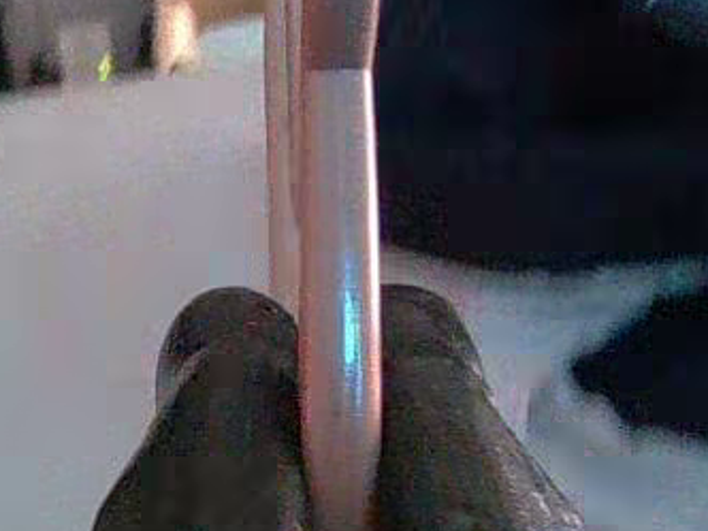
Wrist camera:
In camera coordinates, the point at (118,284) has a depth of 0.368 m.
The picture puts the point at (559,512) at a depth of 0.062 m.
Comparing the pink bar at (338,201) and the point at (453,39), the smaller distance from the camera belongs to the pink bar at (338,201).
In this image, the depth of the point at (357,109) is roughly 0.076 m.
